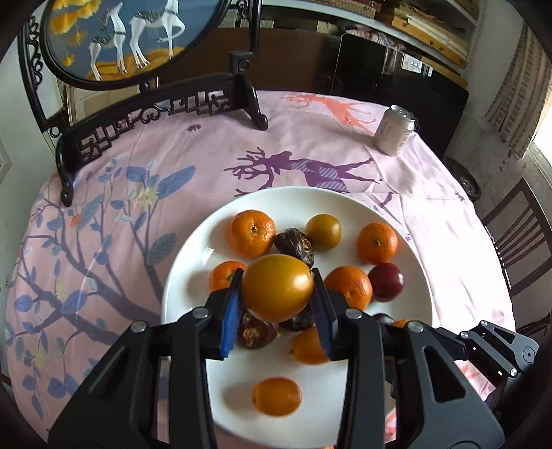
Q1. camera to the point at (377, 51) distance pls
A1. It's about 1593 mm away.

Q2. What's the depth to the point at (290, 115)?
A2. Around 394 mm.

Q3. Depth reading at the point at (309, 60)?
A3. The point at (309, 60) sits about 786 mm away.

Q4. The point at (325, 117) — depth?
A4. Around 407 mm.

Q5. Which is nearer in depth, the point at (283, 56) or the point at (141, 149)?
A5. The point at (141, 149).

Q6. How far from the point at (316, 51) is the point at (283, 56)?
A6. I'd say 162 mm.

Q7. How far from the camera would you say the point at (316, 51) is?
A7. That's 752 mm.

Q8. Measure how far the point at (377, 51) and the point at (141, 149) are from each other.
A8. Close to 2554 mm.

